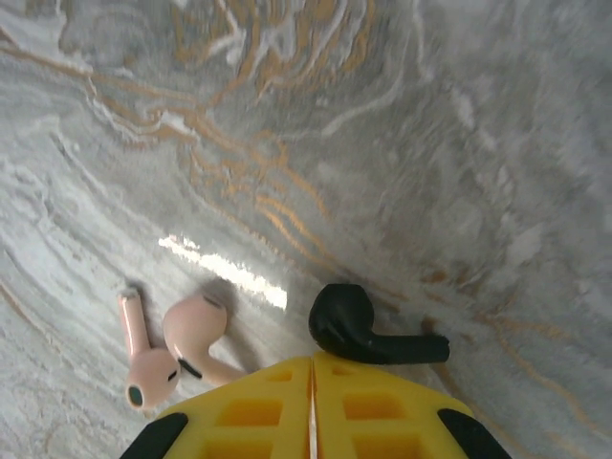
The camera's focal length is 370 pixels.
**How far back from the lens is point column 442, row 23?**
Point column 442, row 23 sits about 74 millimeters away.

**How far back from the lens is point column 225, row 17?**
Point column 225, row 17 sits about 84 millimeters away.

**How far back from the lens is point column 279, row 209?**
Point column 279, row 209 sits about 91 millimeters away.

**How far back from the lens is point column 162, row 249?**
Point column 162, row 249 sits about 102 millimeters away.

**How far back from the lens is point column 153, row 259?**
Point column 153, row 259 sits about 104 millimeters away.

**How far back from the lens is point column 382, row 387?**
Point column 382, row 387 sits about 72 millimeters away.

